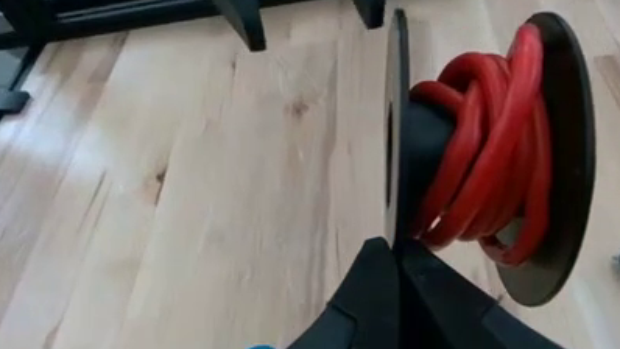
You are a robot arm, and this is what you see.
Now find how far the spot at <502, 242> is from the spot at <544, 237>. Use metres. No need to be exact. 0.01 metres
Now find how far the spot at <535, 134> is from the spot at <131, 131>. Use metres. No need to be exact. 0.38 metres
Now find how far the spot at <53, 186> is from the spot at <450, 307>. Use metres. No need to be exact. 0.40 metres
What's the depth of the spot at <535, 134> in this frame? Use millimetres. 105 millimetres
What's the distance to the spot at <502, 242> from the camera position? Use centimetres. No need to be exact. 12 centimetres
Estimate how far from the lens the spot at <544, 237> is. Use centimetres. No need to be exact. 11 centimetres
